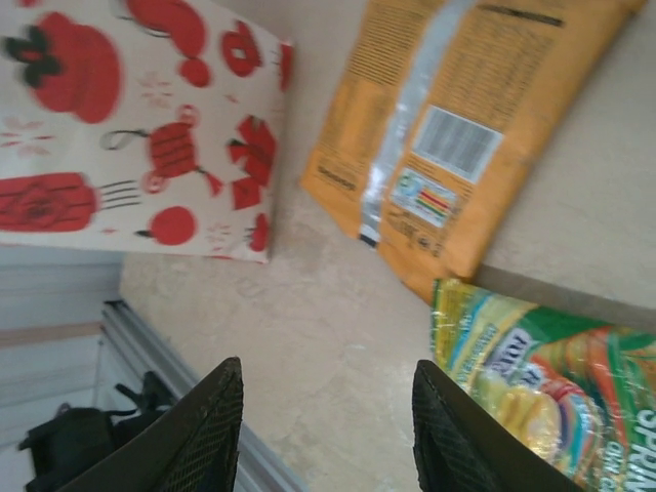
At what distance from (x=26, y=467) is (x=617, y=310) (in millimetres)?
855

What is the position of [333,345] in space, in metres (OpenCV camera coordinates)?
(0.006, 0.082, 0.323)

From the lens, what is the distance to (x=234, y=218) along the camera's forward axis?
326 mm

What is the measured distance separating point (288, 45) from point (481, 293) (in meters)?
0.27

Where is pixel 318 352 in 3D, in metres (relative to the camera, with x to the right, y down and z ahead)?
(-0.006, 0.090, 0.335)

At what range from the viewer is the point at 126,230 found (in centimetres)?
27.6

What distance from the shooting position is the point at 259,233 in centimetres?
35.4

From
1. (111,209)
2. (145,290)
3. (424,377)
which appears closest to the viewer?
(424,377)

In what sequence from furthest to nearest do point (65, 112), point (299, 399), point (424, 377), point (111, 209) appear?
1. point (299, 399)
2. point (111, 209)
3. point (65, 112)
4. point (424, 377)

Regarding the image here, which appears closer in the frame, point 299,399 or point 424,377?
point 424,377

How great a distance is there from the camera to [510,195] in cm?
21.3

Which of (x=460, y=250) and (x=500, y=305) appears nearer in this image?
(x=500, y=305)

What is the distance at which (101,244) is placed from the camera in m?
0.28

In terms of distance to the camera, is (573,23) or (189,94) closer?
(573,23)

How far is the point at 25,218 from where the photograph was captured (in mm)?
235

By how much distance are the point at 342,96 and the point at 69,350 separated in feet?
2.27

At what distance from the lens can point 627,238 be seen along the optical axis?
0.19 m

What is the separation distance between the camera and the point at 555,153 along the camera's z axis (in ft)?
0.69

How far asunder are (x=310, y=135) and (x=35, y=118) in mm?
195

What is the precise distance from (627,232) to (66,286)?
2.475 feet

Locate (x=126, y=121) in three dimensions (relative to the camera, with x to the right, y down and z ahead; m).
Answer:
(-0.121, -0.074, 0.244)

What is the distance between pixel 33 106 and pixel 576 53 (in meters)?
0.27

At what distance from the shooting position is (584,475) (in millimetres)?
177
